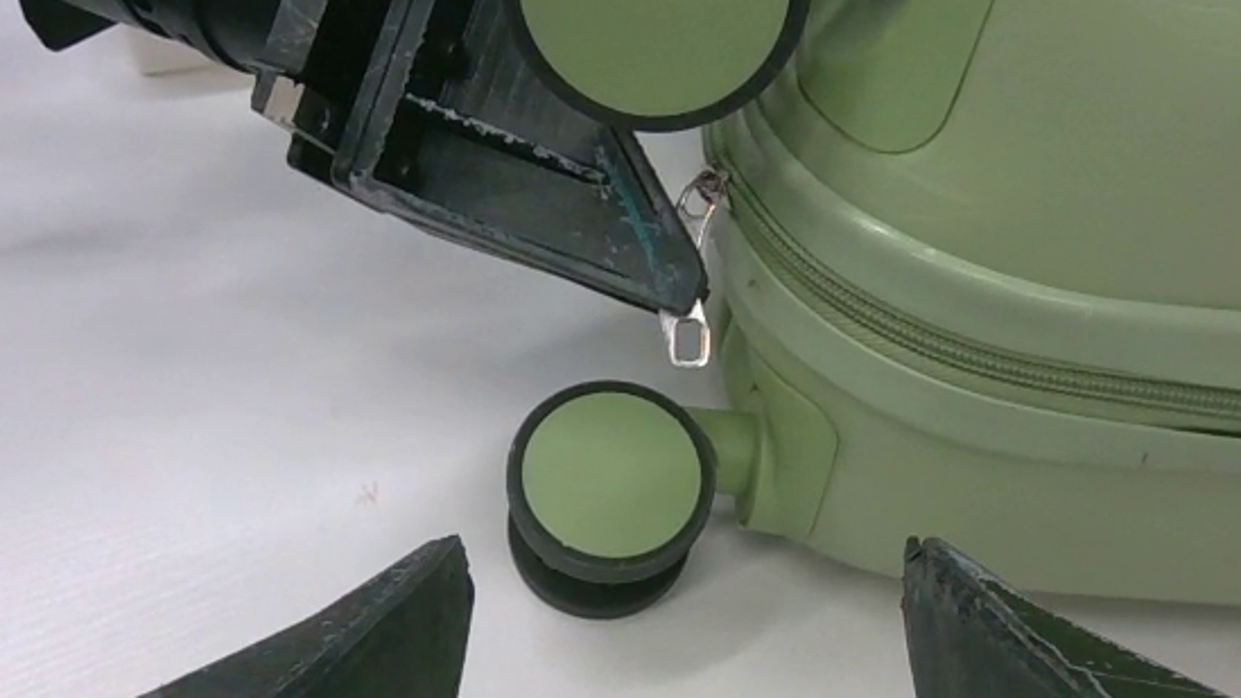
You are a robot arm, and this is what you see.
If this photo were flipped horizontally, left to right, would the green-faced wheel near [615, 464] be on the left or right side of the zip near [1187, 407]? Answer: Right.
Would 'it's to the left of the green-faced wheel' be a correct hint for locating the zip near [1187, 407] in this photo? Answer: No.
